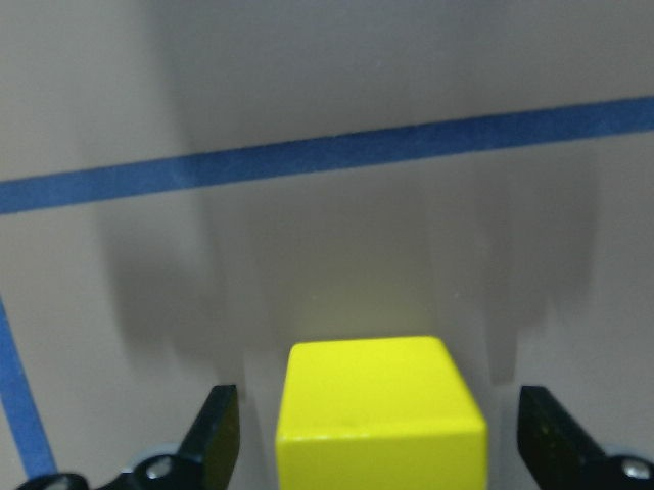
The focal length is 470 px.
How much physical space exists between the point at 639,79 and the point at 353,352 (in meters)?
0.126

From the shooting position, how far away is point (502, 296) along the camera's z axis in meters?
0.164

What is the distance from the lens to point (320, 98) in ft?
0.485

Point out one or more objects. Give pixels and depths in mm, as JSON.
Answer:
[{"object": "yellow block", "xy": [380, 419], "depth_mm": 122}]

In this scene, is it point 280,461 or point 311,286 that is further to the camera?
point 311,286

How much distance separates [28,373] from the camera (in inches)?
6.73

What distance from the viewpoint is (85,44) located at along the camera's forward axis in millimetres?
144

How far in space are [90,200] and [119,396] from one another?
0.238ft

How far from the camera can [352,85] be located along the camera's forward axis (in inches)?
5.78

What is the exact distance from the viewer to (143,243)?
0.159 m

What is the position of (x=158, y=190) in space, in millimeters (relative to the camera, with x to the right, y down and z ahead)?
(-57, -18, 155)

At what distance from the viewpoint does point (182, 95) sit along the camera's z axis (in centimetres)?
14.8

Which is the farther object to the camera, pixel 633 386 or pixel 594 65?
pixel 633 386

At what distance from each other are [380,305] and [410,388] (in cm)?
3.6

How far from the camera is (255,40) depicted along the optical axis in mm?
144

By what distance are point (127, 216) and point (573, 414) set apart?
6.90 inches

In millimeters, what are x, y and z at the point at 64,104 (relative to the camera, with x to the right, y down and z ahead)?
(-84, -44, 148)
